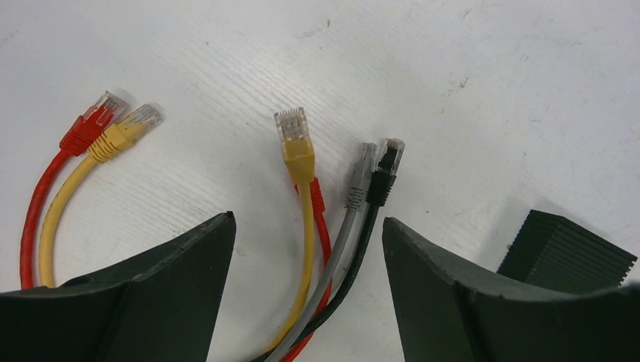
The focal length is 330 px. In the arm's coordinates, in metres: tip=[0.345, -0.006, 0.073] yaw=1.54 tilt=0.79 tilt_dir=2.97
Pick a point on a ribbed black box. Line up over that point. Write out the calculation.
Ribbed black box: at (561, 258)
Spot straight below the gripper: (298, 203)
Offset right in the picture: about 0.170 m
Offset up in the picture: about -0.037 m
Picture right, in the arm's axes = (cos(yaw), sin(yaw)) = (cos(1.54), sin(1.54)) = (0.031, 1.000)
Picture up, in the arm's axes = (-sin(yaw), cos(yaw)) = (-1.000, 0.031)
Move = offset right * picture right + offset up * picture up = 0.170 * (0.031, 1.000) + (-0.037) * (-1.000, 0.031) = (0.042, 0.169) m
Goal = tip + move = (0.345, -0.006) + (0.042, 0.169) = (0.387, 0.163) m
Length of the move = sqrt(0.042^2 + 0.169^2) = 0.174 m
Lined up before moving (within 0.02 m)? 0.174 >= 0.02, so no
